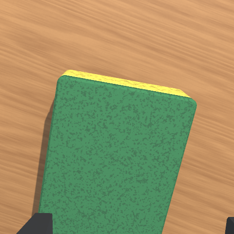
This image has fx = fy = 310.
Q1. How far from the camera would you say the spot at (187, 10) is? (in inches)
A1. Estimated at 6.3in.

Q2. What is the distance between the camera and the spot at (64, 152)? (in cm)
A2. It's roughly 14.7cm from the lens.

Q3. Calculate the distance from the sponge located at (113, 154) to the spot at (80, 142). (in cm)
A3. About 1.7cm apart.

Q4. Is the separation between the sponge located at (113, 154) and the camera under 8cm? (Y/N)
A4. N

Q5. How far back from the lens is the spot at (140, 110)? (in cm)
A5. It's roughly 14.3cm from the lens.

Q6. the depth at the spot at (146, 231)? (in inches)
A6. The spot at (146, 231) sits about 6.3in away.

